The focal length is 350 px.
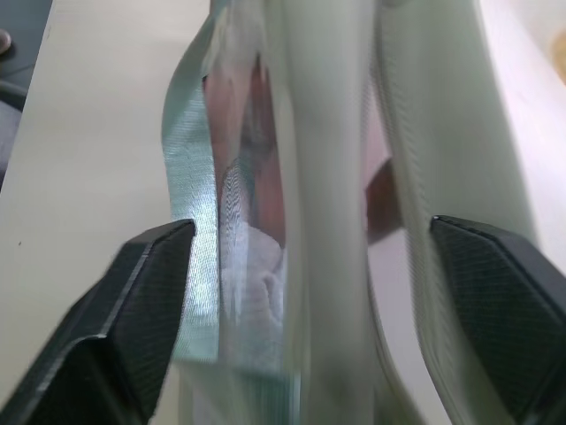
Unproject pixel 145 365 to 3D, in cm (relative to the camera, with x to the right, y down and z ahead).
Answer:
(-2.6, 3.0, 6.7)

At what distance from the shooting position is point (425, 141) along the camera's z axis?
0.099 m

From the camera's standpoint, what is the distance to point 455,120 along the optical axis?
92 millimetres

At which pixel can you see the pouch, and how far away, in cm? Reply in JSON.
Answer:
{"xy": [328, 212], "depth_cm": 8.2}

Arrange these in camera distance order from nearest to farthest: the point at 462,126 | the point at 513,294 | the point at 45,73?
1. the point at 513,294
2. the point at 462,126
3. the point at 45,73

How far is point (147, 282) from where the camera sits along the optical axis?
0.223 feet

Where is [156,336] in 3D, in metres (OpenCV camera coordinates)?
(-0.025, 0.025, 0.071)

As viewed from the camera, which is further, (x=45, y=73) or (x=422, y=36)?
(x=45, y=73)

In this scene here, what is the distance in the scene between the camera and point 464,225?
85 millimetres

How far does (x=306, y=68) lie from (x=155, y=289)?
59 mm

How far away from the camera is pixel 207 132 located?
0.158m

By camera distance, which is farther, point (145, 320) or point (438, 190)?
point (438, 190)

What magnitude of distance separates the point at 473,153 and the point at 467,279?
0.033 metres

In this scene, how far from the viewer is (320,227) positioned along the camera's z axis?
82mm

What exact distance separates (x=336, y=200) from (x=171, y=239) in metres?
0.040

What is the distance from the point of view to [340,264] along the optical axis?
0.082 meters

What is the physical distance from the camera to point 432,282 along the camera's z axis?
97mm
